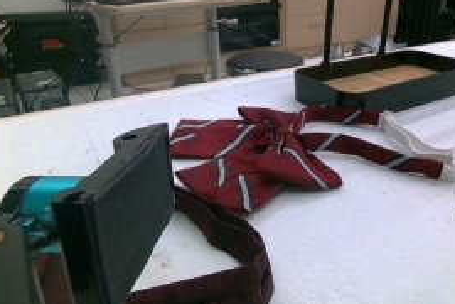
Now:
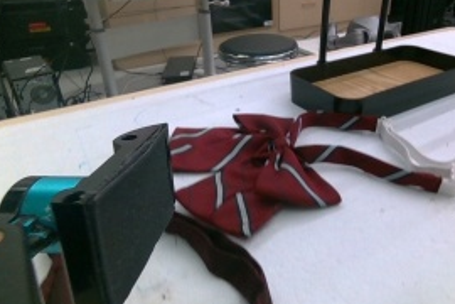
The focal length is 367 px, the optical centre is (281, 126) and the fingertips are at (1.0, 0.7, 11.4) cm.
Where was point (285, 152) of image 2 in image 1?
[288, 139]
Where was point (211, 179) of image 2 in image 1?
[214, 163]
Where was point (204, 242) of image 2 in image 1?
[205, 214]
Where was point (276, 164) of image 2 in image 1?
[278, 149]
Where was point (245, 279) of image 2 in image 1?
[244, 248]
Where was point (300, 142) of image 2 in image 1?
[303, 131]
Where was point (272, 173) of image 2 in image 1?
[274, 157]
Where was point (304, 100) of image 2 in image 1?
[307, 97]
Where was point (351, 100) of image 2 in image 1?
[353, 94]
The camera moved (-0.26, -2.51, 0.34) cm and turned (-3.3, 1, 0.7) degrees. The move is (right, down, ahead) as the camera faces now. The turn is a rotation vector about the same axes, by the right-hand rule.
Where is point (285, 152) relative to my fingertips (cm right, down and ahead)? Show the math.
Same point in image 1: (288, 139)
Lens distortion: small
Without the rotation = (288, 139) rotated by (3.3, -1, -0.7) degrees = (282, 118)
Disparity in y = 118 - 152 = -34 px
Pixels from centre = 118 - 126 = -8 px
Depth = (focal length · move down - pixels from centre · move ahead) / disparity = (367 · (-2.51) - (-8) · 0.34) / (-34) = (-921.17 - (-2.72)) / (-34) = -918.45 / (-34) = 27.0 cm
Right of the camera = (x - centre x) · depth / focal length = (285 - 281) · 27.0 / 367 = 0.3 cm
Down from the camera = (y - centre y) · depth / focal length = (152 - 126) · 27.0 / 367 = 1.9 cm
Offset = (right, down, depth) - fingertips = (0.3, 1.9, 27.0) - (1.0, 0.7, 11.4) = (-0.7, 1.2, 15.6) cm
Would the fingertips close on that exact spot? no
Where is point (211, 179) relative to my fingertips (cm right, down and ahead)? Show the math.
Same point in image 1: (214, 163)
Lens distortion: small
Without the rotation = (214, 163) rotated by (3.3, -1, -0.7) degrees = (208, 143)
Disparity in y = 143 - 179 = -36 px
Pixels from centre = 143 - 126 = 17 px
Depth = (focal length · move down - pixels from centre · move ahead) / disparity = (367 · (-2.51) - 17 · 0.34) / (-36) = (-921.17 - 5.78) / (-36) = -926.95 / (-36) = 25.7 cm
Right of the camera = (x - centre x) · depth / focal length = (211 - 281) · 25.7 / 367 = -4.9 cm
Down from the camera = (y - centre y) · depth / focal length = (179 - 126) · 25.7 / 367 = 3.7 cm
Offset = (right, down, depth) - fingertips = (-4.9, 3.7, 25.7) - (1.0, 0.7, 11.4) = (-5.9, 3.0, 14.3) cm
Would the fingertips close on that exact spot? no
